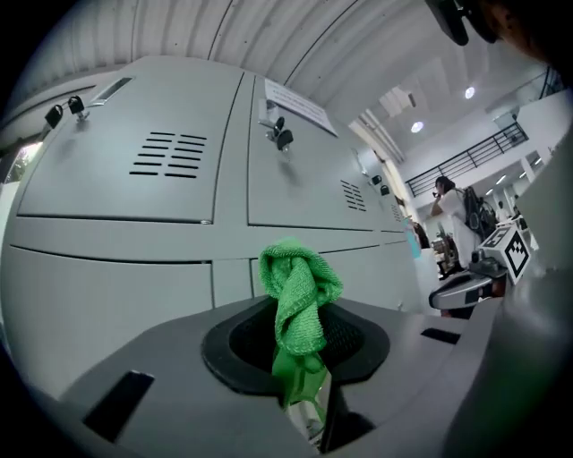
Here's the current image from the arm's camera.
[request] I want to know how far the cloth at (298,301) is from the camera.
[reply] About 72 mm.
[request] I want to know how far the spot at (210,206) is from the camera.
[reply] About 108 mm.
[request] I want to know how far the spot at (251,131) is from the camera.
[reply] About 161 mm.
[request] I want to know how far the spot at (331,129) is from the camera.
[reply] About 324 mm.
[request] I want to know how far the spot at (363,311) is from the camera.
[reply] About 63 mm.
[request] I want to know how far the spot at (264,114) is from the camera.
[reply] About 189 mm.
